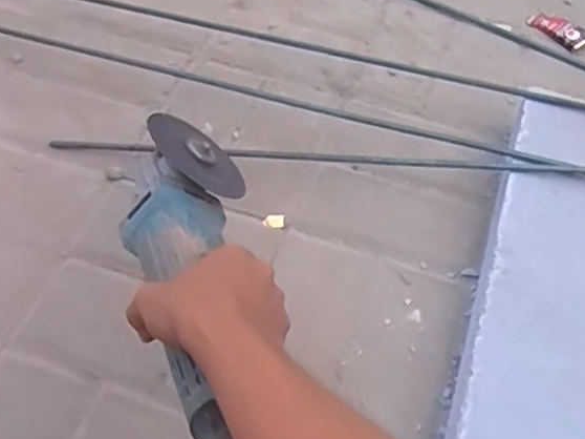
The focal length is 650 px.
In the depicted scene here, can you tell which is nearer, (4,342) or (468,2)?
(4,342)

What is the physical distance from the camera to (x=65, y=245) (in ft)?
2.317

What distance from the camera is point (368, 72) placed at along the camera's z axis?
2.638 feet

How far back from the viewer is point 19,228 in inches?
27.83

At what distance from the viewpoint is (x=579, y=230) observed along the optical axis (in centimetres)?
62.9

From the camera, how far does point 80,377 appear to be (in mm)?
633

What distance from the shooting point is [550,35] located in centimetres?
83.8

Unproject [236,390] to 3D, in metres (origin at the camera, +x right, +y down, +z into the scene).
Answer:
(-0.026, 0.082, 0.329)

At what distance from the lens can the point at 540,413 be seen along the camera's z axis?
1.762 ft

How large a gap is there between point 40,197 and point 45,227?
36 mm

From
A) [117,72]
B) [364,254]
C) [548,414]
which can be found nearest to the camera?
[548,414]

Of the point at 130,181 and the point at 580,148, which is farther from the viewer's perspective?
the point at 130,181

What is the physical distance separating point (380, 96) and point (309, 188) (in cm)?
16.4

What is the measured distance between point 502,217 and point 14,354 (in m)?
0.477

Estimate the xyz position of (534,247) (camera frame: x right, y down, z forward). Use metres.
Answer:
(0.235, 0.027, 0.618)

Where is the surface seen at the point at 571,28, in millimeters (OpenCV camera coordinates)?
(376, -256, 832)

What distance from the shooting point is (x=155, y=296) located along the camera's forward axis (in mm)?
412

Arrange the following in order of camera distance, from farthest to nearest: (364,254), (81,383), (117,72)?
(117,72) > (364,254) > (81,383)

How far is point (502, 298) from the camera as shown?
1.941 feet

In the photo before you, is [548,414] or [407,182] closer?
[548,414]

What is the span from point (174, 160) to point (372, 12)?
1.483 feet

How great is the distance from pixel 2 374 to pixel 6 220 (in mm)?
166

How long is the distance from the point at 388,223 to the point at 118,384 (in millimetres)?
311
